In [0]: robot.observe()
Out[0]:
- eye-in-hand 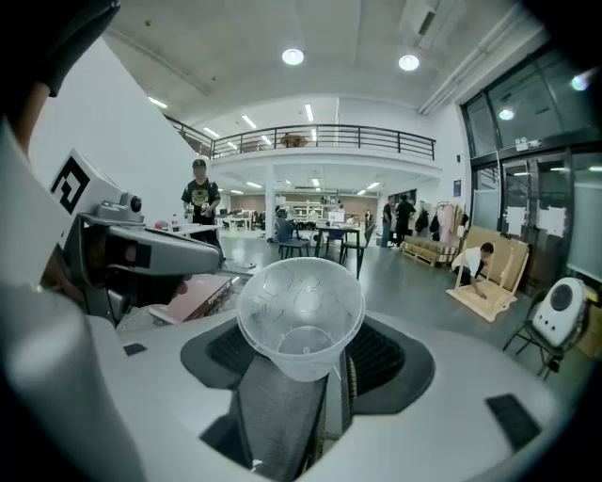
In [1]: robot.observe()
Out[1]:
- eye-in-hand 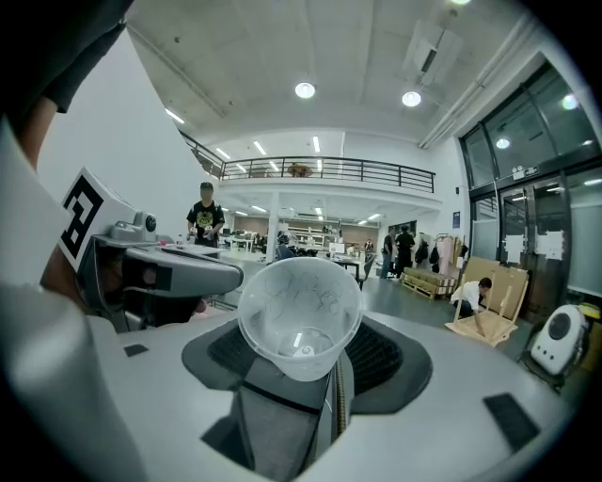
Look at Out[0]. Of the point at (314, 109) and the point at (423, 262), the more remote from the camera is the point at (314, 109).
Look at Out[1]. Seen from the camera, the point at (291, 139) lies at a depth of 5.70 m.
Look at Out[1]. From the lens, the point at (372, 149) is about 4.06 m away.
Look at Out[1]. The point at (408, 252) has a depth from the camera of 3.57 m.
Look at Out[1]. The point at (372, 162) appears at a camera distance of 3.89 m.
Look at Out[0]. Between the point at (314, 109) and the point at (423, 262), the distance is 6.65 m.
